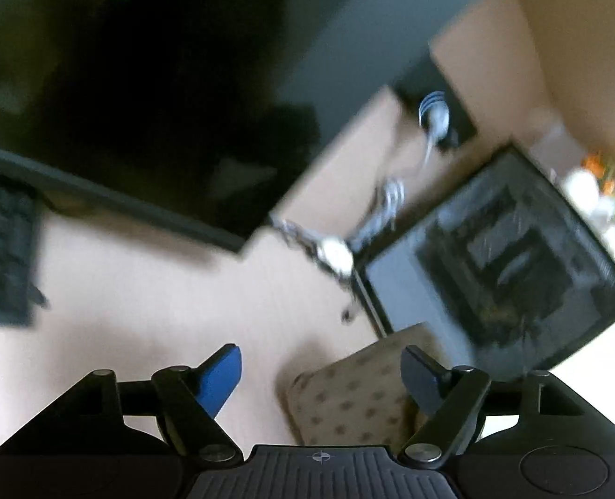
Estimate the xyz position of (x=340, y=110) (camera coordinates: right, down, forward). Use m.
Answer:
(0.025, -0.107, 0.255)

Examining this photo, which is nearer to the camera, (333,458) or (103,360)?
(333,458)

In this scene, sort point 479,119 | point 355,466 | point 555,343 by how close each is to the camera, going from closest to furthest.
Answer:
point 355,466, point 555,343, point 479,119

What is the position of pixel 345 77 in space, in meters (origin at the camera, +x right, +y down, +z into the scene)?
(0.027, -0.127, 0.236)

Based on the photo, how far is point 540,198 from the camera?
0.469 metres

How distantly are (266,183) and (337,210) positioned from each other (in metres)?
0.364

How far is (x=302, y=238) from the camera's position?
1.975 feet

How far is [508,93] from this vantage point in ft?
1.688

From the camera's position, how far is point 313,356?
43.1 centimetres

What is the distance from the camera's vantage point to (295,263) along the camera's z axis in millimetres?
559

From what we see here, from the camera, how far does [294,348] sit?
1.361 feet

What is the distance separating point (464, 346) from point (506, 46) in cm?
50.0

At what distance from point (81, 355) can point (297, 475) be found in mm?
236

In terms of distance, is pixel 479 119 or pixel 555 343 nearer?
pixel 555 343

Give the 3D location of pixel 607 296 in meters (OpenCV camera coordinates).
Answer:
(0.427, 0.058, 0.364)

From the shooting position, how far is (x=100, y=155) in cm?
19.9

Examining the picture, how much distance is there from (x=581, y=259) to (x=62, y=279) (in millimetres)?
627

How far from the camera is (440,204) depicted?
591 mm

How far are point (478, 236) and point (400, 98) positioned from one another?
0.254 meters

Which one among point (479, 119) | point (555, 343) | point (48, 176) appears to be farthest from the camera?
point (479, 119)

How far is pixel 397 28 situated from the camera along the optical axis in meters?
0.219

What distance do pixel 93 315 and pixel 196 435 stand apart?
23.5cm

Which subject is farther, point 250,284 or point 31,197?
point 250,284
